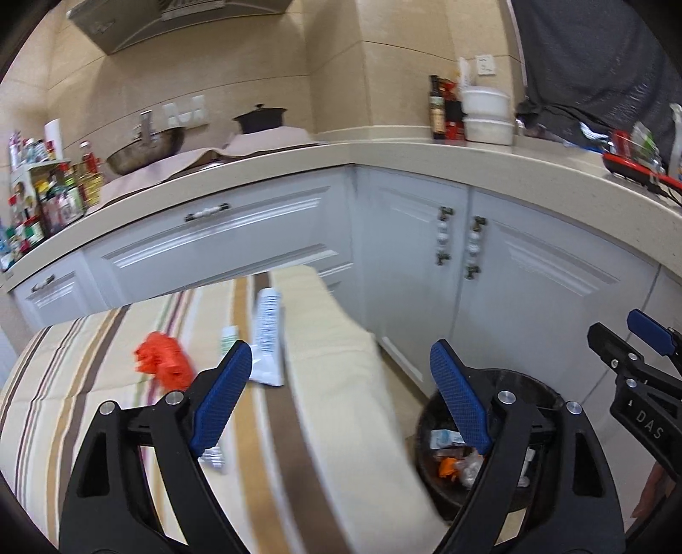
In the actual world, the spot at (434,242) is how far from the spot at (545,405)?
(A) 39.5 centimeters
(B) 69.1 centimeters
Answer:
A
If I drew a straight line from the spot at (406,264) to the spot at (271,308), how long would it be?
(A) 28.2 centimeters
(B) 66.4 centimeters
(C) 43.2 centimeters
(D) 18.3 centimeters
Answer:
C
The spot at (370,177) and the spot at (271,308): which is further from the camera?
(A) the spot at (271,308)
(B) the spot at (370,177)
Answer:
B
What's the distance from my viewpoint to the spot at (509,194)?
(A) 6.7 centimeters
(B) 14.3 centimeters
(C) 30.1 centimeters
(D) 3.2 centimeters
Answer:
C
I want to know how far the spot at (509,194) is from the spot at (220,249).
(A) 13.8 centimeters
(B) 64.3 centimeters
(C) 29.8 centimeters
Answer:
B
